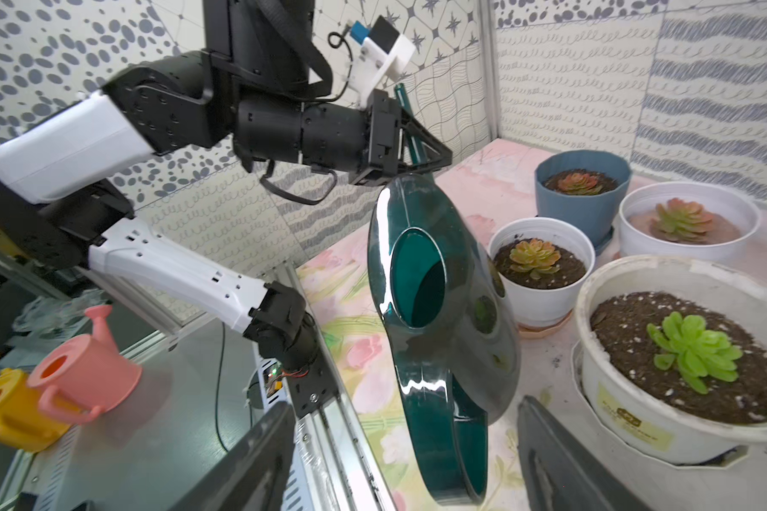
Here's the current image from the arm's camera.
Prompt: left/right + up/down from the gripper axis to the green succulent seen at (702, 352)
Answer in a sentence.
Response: You'd move 25.9 cm right and 9.7 cm down.

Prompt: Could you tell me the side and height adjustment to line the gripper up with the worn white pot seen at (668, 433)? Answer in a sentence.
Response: Translate 22.6 cm right and 15.2 cm down.

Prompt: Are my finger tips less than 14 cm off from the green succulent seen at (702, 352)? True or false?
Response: false

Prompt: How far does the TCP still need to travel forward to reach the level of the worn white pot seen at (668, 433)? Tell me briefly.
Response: About 9.2 cm.

